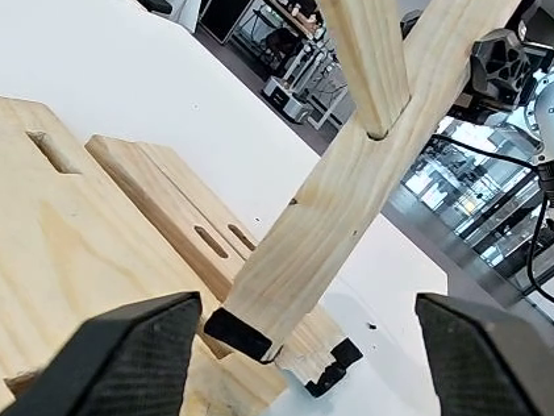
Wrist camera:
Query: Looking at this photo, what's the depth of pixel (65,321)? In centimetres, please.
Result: 16.5 cm
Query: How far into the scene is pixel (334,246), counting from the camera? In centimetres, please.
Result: 17.0 cm
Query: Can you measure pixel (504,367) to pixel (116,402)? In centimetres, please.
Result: 6.2 cm
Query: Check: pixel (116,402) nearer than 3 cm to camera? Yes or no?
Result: No
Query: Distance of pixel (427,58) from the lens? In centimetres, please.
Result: 20.3 cm
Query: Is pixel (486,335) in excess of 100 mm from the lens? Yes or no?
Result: No
